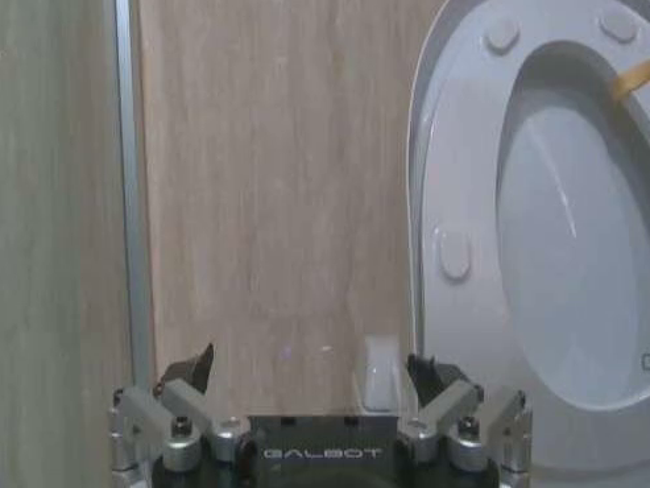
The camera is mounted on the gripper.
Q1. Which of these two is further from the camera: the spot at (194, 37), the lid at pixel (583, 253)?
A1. the spot at (194, 37)

